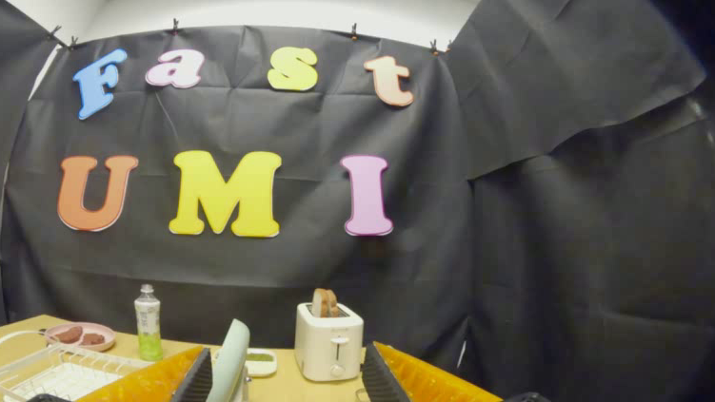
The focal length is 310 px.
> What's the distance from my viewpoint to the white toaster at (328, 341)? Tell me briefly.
Close to 55.2 centimetres.
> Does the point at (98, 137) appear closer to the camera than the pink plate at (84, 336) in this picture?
No
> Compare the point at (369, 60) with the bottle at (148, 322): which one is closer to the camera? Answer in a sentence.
The bottle at (148, 322) is the nearer one.
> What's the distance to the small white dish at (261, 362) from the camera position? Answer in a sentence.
I'd say 59.3 centimetres.
